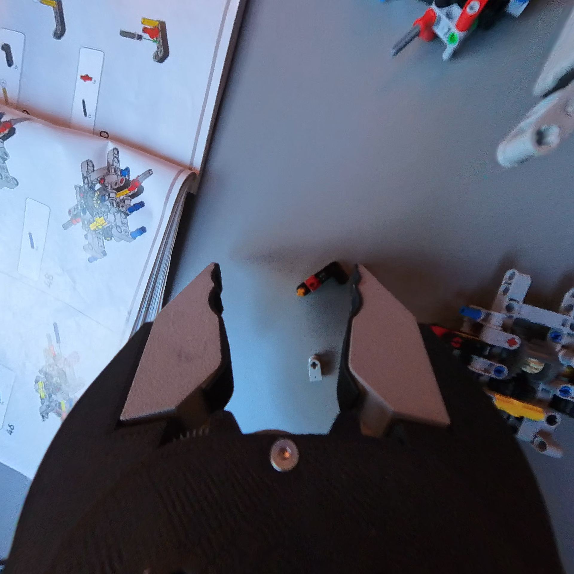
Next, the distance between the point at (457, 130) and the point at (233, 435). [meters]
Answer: ~0.184 m
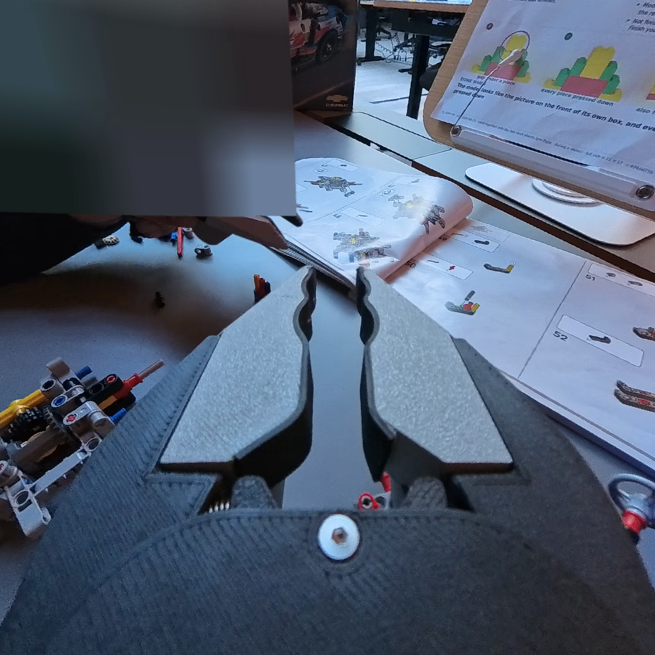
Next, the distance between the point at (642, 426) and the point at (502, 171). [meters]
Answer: ~0.398 m
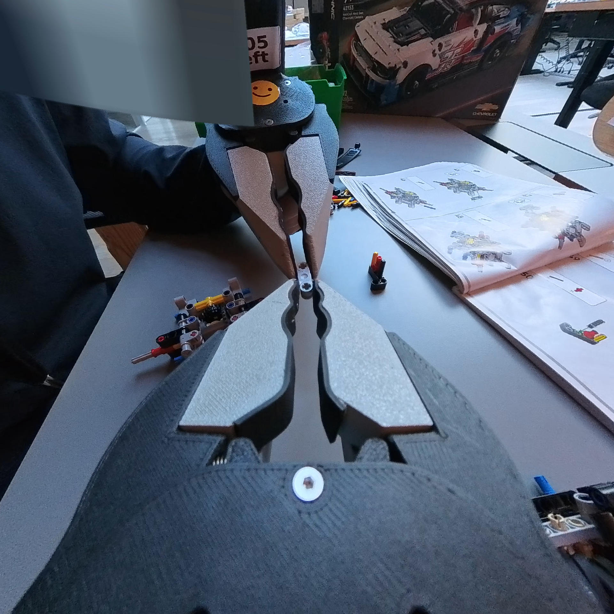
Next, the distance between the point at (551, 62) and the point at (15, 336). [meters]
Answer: ~6.695 m
